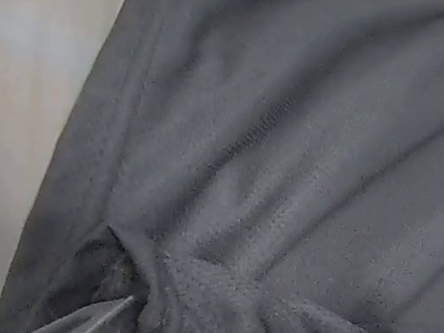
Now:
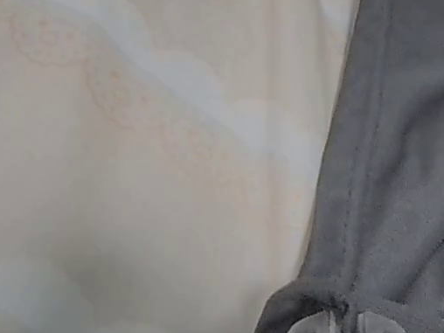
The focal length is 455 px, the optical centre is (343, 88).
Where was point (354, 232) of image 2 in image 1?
[125, 135]
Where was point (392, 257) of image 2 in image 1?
[172, 163]
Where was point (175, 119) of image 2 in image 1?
out of view
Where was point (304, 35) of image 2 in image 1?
out of view
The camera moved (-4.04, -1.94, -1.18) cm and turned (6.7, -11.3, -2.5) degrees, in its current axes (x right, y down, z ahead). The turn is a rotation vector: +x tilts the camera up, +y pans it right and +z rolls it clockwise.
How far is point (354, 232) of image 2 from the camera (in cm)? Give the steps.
In image 1: (125, 135)
Lens distortion: too large to triangulate
Depth ≈ 13.8 cm
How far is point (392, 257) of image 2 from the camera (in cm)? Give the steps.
In image 1: (172, 163)
Lens distortion: too large to triangulate
Depth ≈ 14.0 cm
